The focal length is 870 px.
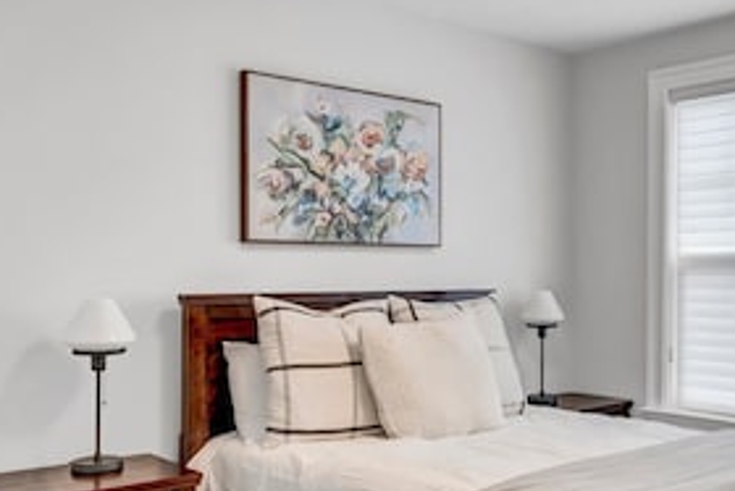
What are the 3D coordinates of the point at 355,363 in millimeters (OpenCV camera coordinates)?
(-30, 429, 3193)

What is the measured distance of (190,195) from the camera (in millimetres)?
3392

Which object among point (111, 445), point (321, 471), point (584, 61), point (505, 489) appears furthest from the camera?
point (584, 61)

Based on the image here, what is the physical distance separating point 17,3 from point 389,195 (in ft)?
5.18

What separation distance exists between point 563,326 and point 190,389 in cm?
213

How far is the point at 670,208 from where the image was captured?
13.6ft

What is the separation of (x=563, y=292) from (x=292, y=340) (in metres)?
1.95

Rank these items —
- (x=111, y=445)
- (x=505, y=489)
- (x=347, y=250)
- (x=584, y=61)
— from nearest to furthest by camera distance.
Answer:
1. (x=505, y=489)
2. (x=111, y=445)
3. (x=347, y=250)
4. (x=584, y=61)

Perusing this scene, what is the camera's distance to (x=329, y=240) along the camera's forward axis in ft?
12.2

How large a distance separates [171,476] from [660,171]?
2682 mm

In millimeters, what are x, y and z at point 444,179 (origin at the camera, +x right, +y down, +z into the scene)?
(378, -308, 4126)

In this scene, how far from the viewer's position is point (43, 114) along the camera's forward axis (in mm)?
3096

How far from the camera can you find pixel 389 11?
3960mm

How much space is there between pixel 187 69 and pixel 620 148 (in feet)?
7.21

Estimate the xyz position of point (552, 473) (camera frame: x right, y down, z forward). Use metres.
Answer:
(0.52, 0.64, 2.36)

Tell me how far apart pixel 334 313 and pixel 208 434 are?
0.63m

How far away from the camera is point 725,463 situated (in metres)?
2.42

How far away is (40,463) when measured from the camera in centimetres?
306

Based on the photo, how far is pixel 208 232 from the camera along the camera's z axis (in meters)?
3.44

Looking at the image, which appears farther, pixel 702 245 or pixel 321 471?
pixel 702 245

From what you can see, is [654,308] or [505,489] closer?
[505,489]

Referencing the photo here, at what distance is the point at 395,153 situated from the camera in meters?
3.92

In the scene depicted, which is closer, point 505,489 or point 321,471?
point 505,489
